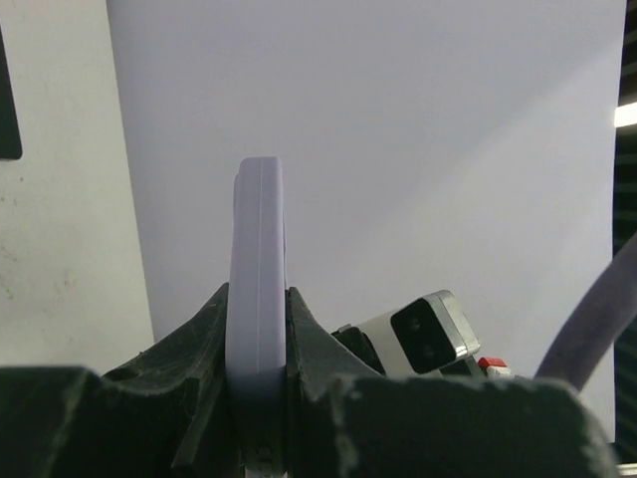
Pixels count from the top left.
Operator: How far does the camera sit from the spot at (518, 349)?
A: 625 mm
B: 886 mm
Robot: B
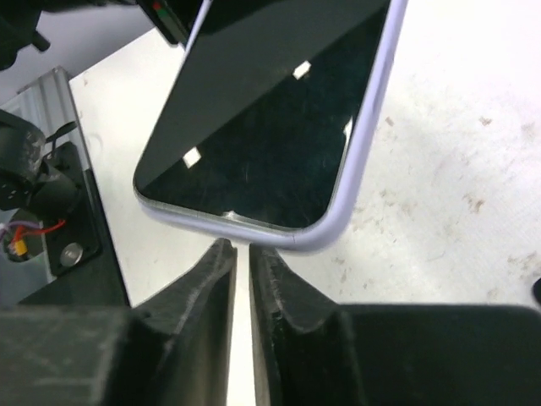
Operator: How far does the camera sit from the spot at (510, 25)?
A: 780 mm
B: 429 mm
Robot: B
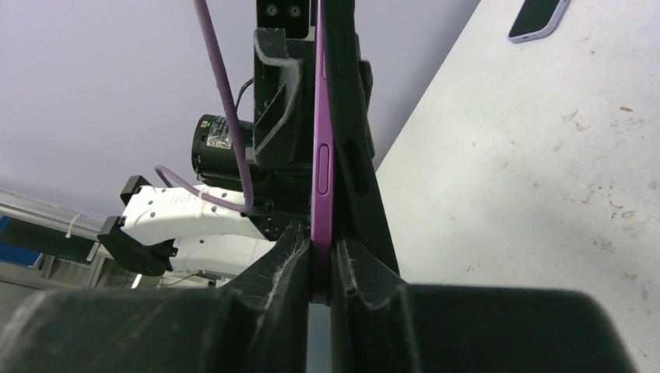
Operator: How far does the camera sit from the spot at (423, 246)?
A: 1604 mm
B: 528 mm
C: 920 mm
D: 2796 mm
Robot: B
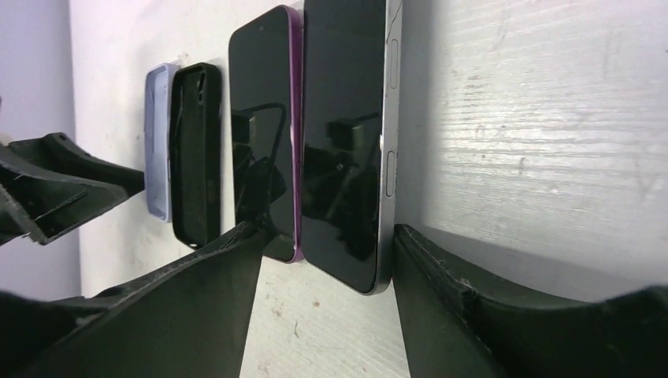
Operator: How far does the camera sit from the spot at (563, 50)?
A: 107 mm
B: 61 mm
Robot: A
